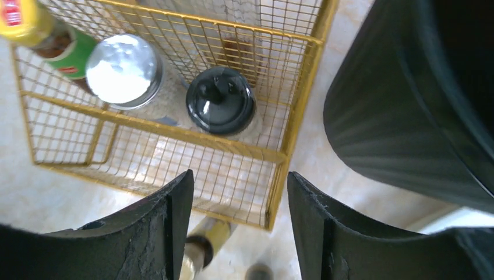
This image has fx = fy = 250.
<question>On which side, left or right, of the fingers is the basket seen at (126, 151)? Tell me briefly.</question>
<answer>Hmm, left.</answer>
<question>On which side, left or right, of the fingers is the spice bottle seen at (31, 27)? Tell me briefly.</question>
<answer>Hmm, left.</answer>
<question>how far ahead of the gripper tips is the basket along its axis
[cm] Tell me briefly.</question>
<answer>Roughly 15.3 centimetres.</answer>
